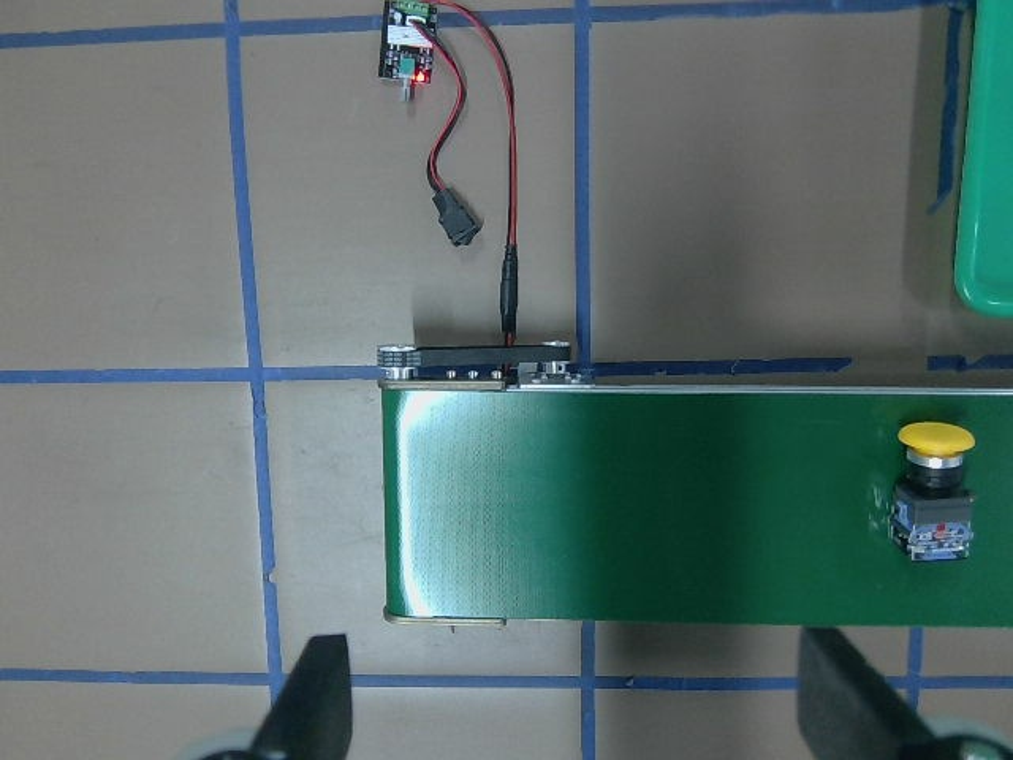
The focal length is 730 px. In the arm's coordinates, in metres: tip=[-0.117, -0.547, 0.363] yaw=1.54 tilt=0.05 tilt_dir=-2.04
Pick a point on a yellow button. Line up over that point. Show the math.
Yellow button: pixel (934, 439)
Where the gripper would land: (555, 430)
Gap right in the picture ≈ 0.224 m
Gap up in the picture ≈ -0.007 m
Picture right, in the arm's axes = (cos(yaw), sin(yaw)) = (cos(1.54), sin(1.54)) = (0.031, 1.000)
Picture up, in the arm's axes = (-sin(yaw), cos(yaw)) = (-1.000, 0.031)
Move = gap right × picture right + gap up × picture up = 0.224 × (0.031, 1.000) + (-0.007) × (-1.000, 0.031) = (0.014, 0.224) m
Goal = tip + move = (-0.117, -0.547) + (0.014, 0.224) = (-0.103, -0.323) m
Distance to move = √(0.014² + 0.224²) = 0.224 m
Already lined up (within 0.02 m)? 0.224 ≥ 0.02, so no
